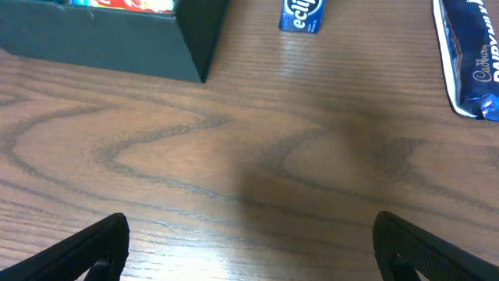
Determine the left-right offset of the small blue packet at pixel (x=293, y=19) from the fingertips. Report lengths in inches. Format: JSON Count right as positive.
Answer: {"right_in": 1.6}
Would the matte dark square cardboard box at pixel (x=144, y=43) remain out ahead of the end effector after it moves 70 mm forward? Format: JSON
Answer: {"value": true}
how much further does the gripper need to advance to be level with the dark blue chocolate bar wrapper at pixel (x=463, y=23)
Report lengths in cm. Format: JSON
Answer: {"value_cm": 16.5}
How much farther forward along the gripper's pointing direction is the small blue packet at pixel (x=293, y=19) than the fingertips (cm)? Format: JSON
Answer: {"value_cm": 18.4}
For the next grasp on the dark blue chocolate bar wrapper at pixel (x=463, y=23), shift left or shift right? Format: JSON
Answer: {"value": "right"}
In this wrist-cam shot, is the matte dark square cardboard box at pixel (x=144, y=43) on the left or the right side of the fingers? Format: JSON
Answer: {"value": "left"}
